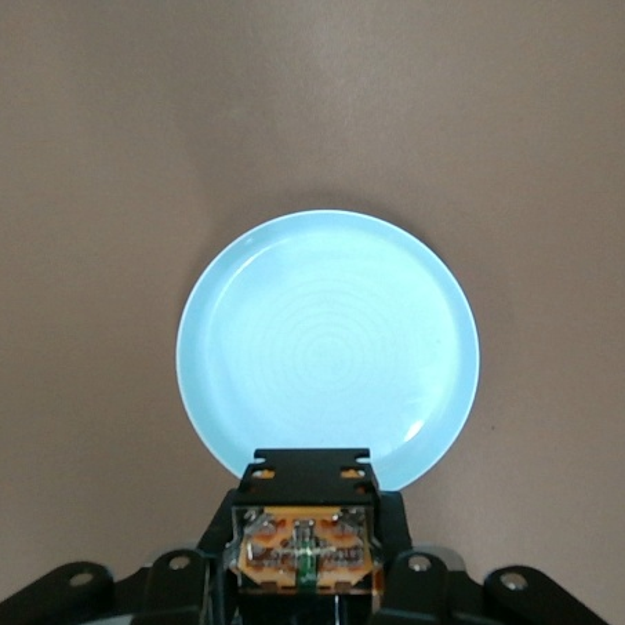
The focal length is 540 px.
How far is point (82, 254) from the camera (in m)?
0.337
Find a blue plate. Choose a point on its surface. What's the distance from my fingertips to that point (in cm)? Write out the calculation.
Where the fingertips would meet: pixel (313, 539), depth ≈ 16.4 cm
Blue plate: pixel (329, 337), depth ≈ 34.3 cm
Ahead = object depth - fingertip depth = 34.3 - 16.4 = 17.9 cm
Right of the fingertips ≈ -0.1 cm
Down from the fingertips ≈ -6.2 cm
Straight-line distance = sqrt(ahead^2 + right^2 + down^2) = sqrt(17.9^2 + (-0.1)^2 + (-6.2)^2) = 18.9 cm
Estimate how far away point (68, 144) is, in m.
0.325
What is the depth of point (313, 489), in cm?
13.8
